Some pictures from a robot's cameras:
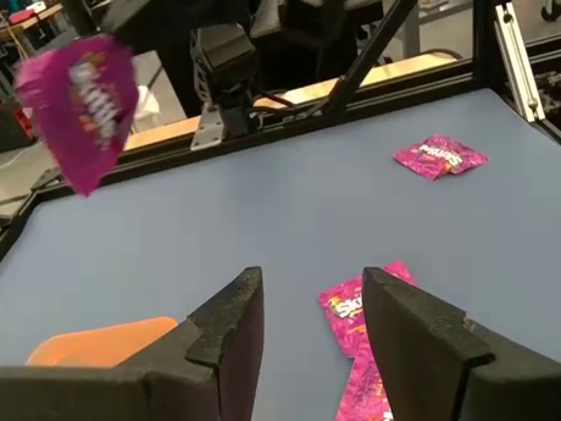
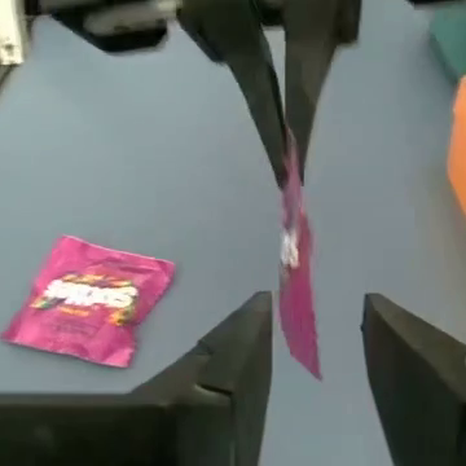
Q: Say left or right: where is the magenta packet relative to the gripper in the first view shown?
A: Left
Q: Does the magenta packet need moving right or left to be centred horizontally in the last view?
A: Right
